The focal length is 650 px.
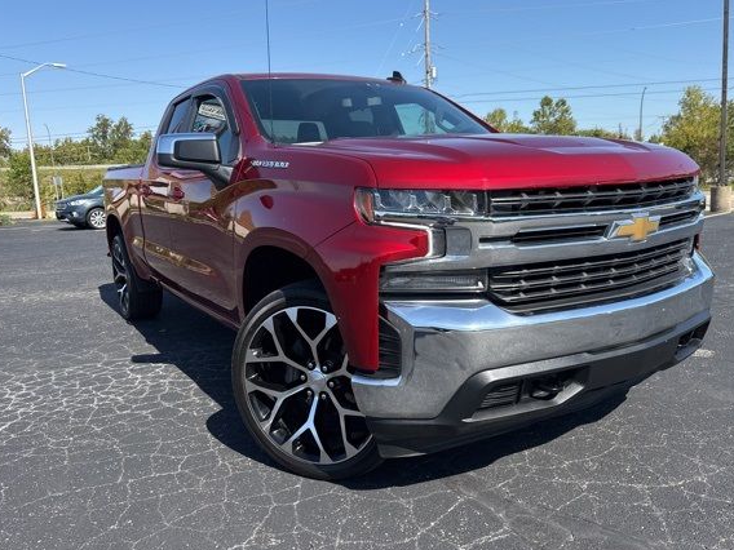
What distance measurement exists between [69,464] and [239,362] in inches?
39.3

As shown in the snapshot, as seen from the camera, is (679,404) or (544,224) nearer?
(544,224)

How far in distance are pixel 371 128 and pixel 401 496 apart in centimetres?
202

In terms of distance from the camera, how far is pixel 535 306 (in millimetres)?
2399

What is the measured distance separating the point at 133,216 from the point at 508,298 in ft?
12.6

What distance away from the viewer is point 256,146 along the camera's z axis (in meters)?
3.27

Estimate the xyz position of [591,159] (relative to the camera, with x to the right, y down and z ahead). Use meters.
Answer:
(0.88, -0.45, 2.53)

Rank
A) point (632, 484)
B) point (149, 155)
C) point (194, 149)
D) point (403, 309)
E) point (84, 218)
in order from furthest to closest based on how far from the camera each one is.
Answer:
point (84, 218), point (149, 155), point (194, 149), point (632, 484), point (403, 309)

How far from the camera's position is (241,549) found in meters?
2.42

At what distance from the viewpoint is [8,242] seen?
15.5 metres

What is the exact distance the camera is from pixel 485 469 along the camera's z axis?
116 inches

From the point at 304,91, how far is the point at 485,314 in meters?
2.18

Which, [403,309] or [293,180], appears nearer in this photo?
[403,309]

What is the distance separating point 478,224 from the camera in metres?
2.26

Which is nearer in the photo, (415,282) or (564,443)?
(415,282)

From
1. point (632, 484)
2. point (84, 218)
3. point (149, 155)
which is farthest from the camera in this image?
point (84, 218)

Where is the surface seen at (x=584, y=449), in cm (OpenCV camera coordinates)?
(104, 84, 311)

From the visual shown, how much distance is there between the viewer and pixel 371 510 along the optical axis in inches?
104

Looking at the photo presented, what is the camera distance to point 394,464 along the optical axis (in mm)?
3041

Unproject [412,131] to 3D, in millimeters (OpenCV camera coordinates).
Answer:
(271, -852, 3838)

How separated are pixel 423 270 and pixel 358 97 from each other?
204 centimetres

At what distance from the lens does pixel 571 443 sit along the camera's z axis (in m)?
3.18

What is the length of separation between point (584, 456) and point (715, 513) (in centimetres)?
61
